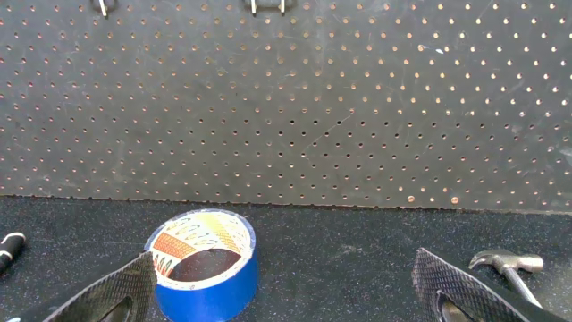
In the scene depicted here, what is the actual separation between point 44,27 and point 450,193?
0.48m

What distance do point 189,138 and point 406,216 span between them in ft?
0.87

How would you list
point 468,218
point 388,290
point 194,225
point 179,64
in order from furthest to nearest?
point 468,218 → point 179,64 → point 194,225 → point 388,290

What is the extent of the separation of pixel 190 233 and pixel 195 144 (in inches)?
4.20

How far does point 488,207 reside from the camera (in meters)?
0.33

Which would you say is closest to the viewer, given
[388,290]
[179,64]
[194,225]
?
[388,290]

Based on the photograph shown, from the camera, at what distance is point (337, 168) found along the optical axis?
333 mm

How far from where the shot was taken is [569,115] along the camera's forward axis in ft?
0.94

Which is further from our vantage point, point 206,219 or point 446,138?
point 446,138

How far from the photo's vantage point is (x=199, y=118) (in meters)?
0.33

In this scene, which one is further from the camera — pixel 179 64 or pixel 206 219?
pixel 179 64

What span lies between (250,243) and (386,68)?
8.30 inches

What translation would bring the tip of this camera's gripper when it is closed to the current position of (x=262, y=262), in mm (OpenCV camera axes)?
(-22, 65, 185)

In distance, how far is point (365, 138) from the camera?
1.040 ft

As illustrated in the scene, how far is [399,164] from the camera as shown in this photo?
0.32m

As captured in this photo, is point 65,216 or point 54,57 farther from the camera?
point 65,216

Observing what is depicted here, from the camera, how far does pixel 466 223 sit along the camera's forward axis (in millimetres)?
325

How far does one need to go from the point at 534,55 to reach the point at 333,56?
7.28 inches

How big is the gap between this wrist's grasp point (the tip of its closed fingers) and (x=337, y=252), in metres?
0.21

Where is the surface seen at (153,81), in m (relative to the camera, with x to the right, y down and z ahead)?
(-0.142, -0.089, 0.317)

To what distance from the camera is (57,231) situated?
1.066ft

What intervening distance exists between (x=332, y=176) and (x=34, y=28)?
0.36m

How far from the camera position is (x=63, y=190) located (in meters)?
0.37

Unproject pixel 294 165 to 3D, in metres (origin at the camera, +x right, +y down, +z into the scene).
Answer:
(0.012, 0.002, 0.337)

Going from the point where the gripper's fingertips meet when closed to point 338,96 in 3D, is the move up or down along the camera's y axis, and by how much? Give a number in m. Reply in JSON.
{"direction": "up", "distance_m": 0.101}

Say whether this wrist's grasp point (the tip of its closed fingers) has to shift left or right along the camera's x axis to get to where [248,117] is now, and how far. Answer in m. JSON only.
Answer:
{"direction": "left", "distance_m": 0.040}

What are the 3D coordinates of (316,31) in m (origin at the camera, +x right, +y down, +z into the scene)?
(0.031, -0.128, 0.282)
